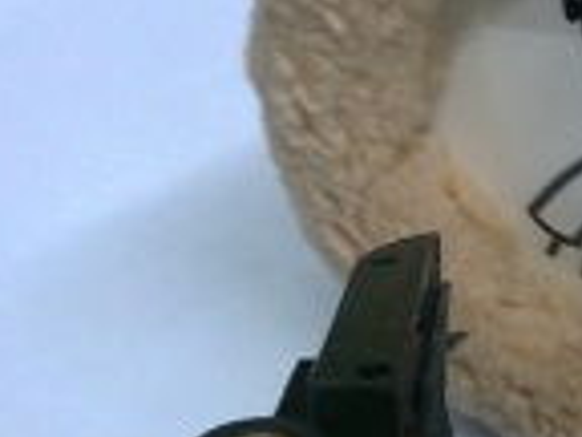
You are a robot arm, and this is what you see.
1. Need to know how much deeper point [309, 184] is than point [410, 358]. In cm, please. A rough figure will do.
6
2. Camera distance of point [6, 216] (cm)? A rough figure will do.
22
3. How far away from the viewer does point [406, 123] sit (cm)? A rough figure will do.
13
